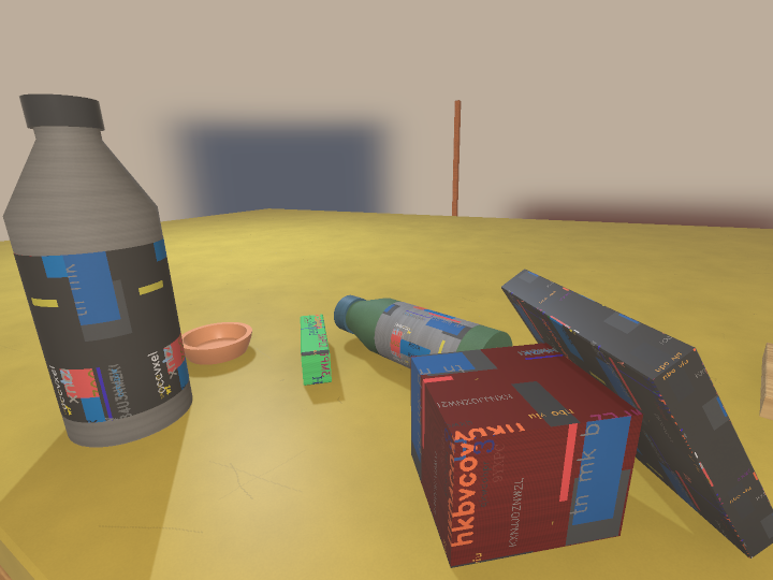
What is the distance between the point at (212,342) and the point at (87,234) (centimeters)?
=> Approximately 16.0 cm
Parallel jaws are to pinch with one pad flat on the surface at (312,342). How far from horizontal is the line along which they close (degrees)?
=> Approximately 90 deg
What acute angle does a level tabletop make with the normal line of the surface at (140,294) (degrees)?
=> Approximately 0 deg
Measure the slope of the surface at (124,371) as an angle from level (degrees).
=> Approximately 90 deg
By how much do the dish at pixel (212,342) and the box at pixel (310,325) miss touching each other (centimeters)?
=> Approximately 3.8 cm
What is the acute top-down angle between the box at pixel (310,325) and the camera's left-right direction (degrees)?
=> Approximately 78 deg
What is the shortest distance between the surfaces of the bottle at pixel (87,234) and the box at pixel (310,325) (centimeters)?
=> Approximately 6.8 cm
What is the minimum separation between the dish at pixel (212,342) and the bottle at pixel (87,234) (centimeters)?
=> Approximately 2.4 cm
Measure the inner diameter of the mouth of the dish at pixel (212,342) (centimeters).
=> Approximately 4.6 cm
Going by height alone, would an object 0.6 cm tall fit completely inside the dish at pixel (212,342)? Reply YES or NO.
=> YES
